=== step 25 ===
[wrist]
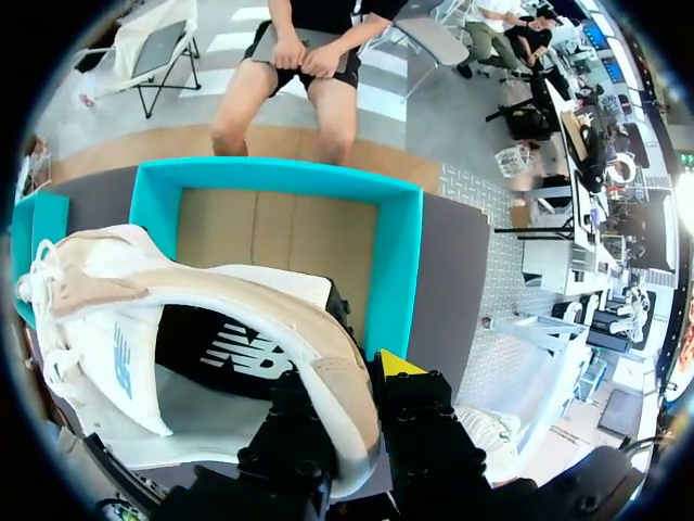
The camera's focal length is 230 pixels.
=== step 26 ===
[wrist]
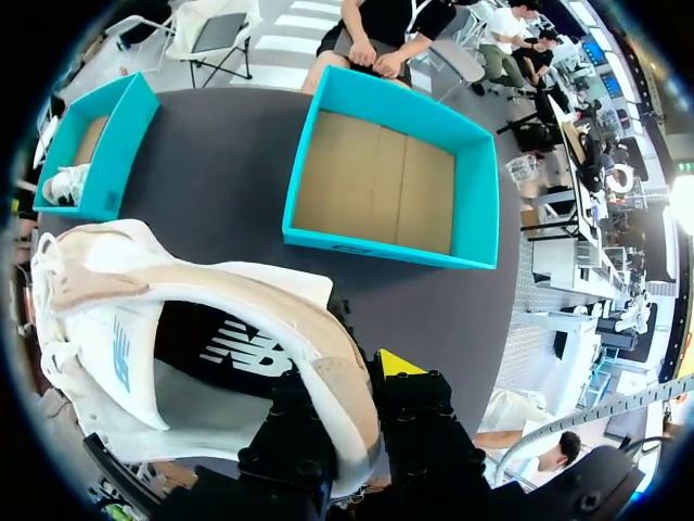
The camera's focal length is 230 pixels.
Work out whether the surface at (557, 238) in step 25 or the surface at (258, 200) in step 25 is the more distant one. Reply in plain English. The surface at (557, 238) in step 25 is the farther one.
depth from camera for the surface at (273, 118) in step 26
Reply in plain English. 0.37 metres or so.
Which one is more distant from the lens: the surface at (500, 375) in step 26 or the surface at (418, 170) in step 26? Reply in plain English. The surface at (500, 375) in step 26 is deeper.
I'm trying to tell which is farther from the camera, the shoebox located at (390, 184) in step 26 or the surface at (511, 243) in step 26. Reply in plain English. The surface at (511, 243) in step 26 is deeper.
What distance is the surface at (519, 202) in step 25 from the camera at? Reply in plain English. 1.68 metres, roughly.
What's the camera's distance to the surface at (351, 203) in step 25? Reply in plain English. I'd estimate 0.39 metres.
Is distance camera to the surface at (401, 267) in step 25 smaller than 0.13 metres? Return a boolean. false
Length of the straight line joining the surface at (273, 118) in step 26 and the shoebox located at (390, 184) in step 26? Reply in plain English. That's roughly 0.29 metres.
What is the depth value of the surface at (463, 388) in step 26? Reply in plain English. Around 0.55 metres.
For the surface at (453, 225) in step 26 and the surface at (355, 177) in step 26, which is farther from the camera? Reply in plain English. It would be the surface at (453, 225) in step 26.
